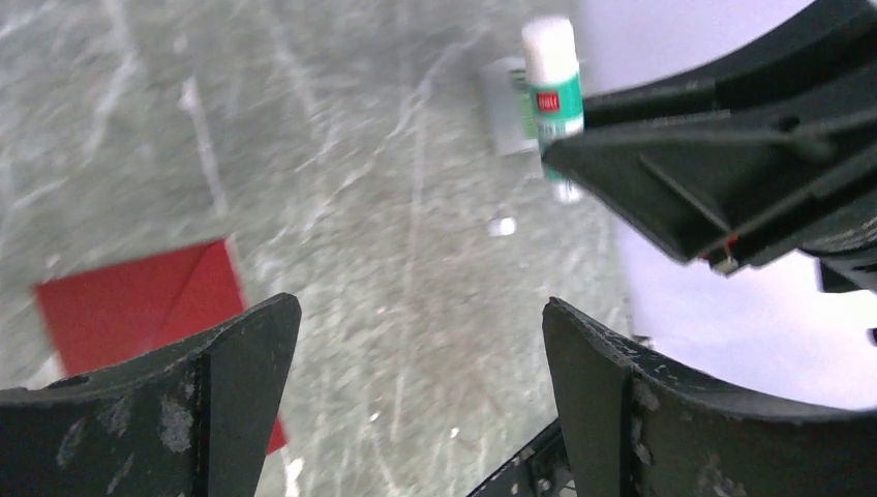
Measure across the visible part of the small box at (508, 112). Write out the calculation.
True size ~ 10.7 cm
Opposite edges: (499, 59), (516, 152)
Size in the image = sqrt((516 - 499)**2 + (152 - 59)**2) = 95 px
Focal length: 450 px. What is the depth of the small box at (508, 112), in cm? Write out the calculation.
Depth = focal length * true size / size in the image = 450 * 10.7 / 95 = 50.7 cm
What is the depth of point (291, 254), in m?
0.359
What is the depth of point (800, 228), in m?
0.168
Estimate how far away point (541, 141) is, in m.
0.176
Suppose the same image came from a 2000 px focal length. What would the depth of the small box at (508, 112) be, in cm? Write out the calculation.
Depth = focal length * true size / size in the image = 2000 * 10.7 / 95 = 225.3 cm
